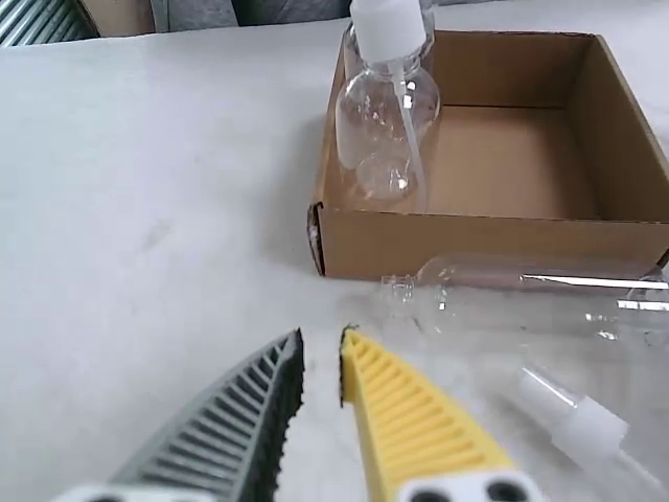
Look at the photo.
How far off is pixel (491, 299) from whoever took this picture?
25.4 cm
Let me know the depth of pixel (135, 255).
29.5 cm
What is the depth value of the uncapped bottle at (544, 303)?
24.8 cm
